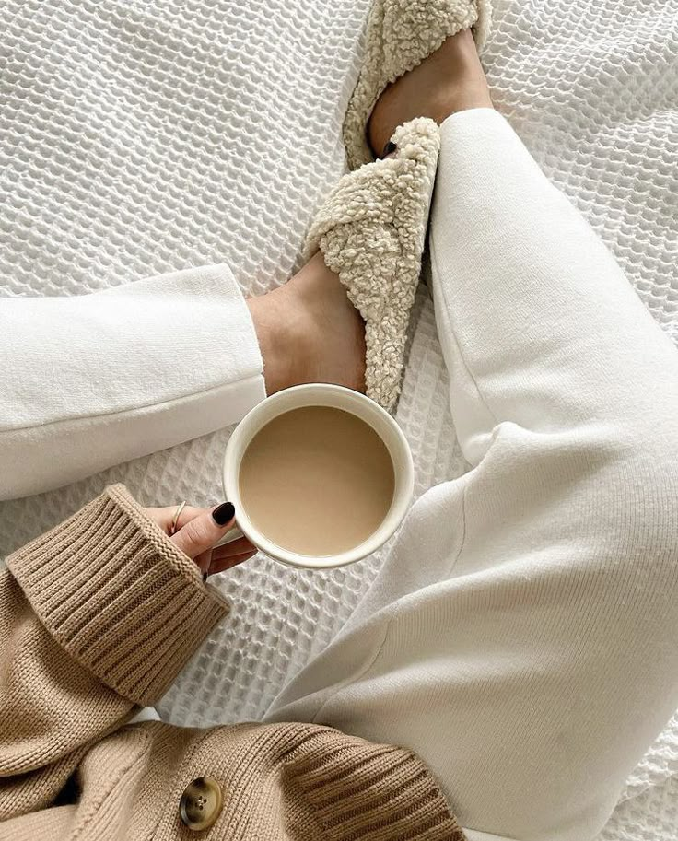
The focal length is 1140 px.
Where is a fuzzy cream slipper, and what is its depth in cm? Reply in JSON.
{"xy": [380, 247], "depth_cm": 81.3}
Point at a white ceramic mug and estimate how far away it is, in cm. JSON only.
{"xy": [333, 402], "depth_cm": 68.2}
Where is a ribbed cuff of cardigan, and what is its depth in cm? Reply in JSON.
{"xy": [118, 595], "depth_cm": 66.2}
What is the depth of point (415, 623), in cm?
68.6
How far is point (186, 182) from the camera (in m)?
0.834
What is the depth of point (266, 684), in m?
0.760
